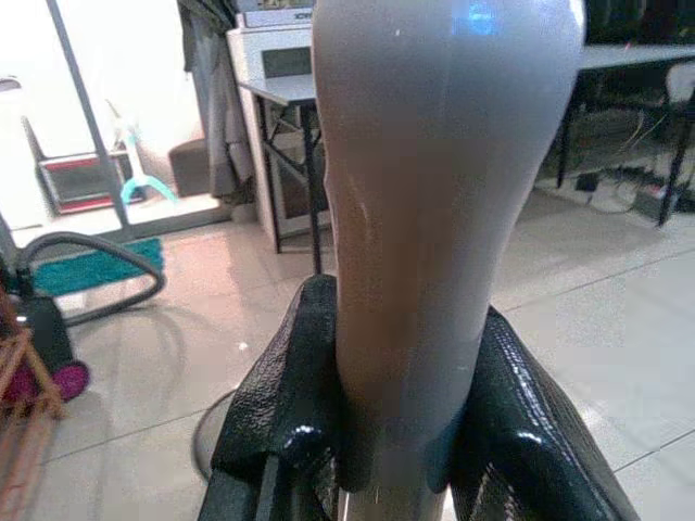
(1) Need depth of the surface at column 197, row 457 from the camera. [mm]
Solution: about 678 millimeters
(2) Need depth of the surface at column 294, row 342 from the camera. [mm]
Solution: about 66 millimeters
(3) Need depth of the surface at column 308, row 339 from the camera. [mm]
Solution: about 65 millimeters
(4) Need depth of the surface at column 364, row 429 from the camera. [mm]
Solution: about 63 millimeters
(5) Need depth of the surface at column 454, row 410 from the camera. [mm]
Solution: about 60 millimeters
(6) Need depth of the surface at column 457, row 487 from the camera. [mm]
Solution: about 66 millimeters
